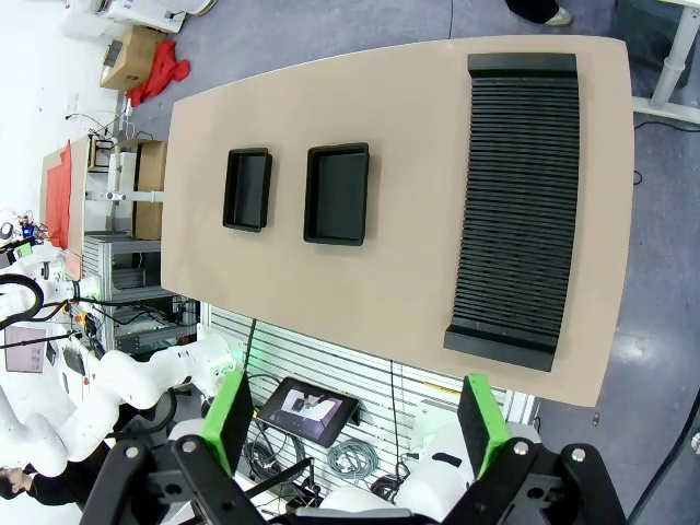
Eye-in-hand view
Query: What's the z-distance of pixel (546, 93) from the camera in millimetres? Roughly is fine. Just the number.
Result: 506
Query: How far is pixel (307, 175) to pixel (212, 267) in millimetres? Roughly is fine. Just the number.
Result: 408
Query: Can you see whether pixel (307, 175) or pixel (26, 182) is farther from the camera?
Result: pixel (26, 182)
